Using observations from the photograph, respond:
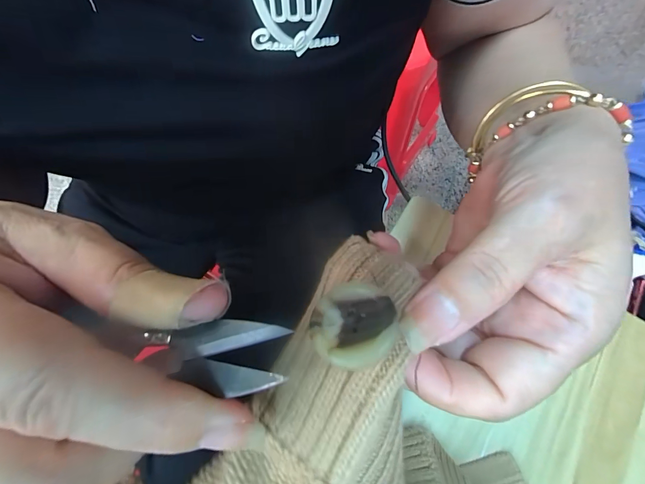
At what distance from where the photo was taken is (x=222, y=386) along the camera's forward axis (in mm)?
80

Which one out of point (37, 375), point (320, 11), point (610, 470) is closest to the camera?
point (37, 375)

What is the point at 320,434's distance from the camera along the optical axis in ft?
0.284

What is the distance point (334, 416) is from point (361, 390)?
0.010 m

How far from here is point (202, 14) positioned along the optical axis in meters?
0.131

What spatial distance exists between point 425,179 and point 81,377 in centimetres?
114.1

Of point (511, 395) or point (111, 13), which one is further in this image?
point (111, 13)

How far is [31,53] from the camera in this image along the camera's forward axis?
131 millimetres

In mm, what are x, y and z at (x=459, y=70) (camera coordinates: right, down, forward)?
(109, -137, 248)

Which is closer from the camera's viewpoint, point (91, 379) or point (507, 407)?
point (91, 379)

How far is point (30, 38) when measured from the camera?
0.421 ft

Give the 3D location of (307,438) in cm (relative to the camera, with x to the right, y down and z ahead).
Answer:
(-0.4, 5.5, 8.7)

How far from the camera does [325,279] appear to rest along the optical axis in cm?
11.5

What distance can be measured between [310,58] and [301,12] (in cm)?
2.0

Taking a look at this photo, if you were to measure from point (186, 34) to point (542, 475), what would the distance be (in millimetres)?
342

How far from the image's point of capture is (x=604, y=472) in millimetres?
219

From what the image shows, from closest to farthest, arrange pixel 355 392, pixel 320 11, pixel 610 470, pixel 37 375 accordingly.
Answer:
pixel 37 375 → pixel 355 392 → pixel 320 11 → pixel 610 470

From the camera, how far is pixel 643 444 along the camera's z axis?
22.4 centimetres

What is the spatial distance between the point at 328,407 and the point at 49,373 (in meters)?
0.067

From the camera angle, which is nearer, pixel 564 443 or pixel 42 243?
pixel 42 243

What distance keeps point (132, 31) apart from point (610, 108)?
211 millimetres

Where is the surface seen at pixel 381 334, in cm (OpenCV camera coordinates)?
(1.6, 2.6, 8.6)

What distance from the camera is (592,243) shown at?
10.0cm
